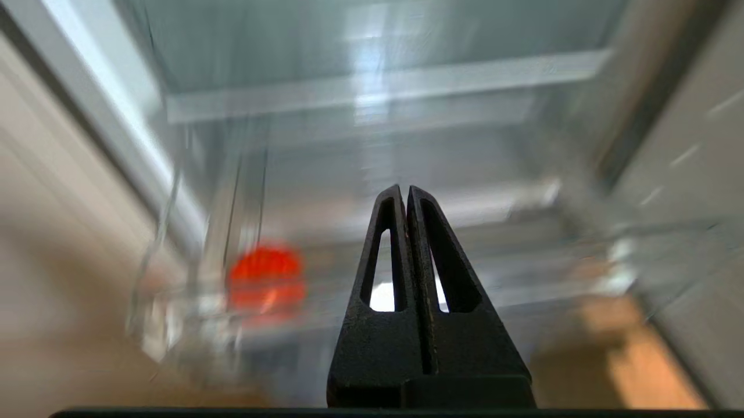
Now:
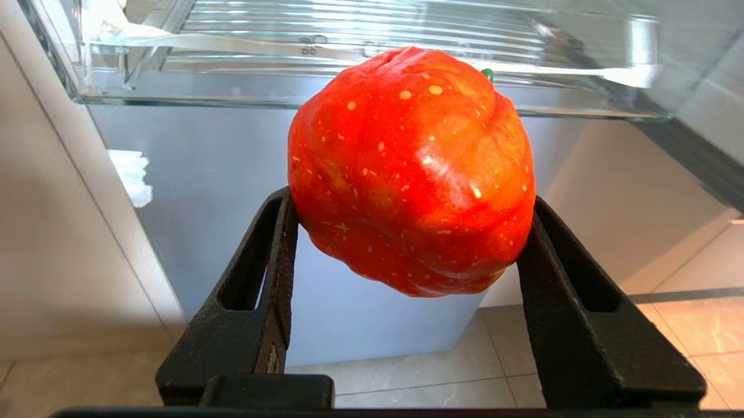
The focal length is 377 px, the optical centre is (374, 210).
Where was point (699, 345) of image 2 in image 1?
out of view
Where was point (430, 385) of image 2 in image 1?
out of view
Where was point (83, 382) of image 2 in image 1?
out of view
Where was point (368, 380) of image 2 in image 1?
out of view
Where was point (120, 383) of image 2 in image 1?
out of view
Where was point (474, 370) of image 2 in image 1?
out of view
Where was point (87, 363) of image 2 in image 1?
out of view
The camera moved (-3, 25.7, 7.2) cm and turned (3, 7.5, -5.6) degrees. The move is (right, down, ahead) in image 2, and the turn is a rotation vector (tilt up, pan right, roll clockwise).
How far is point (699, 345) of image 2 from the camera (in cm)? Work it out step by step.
Match in image 1: out of view, so can't triangulate
Estimated depth: about 111.8 cm
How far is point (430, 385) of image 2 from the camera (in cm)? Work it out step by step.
Match in image 1: out of view, so can't triangulate
Estimated depth: about 95.2 cm
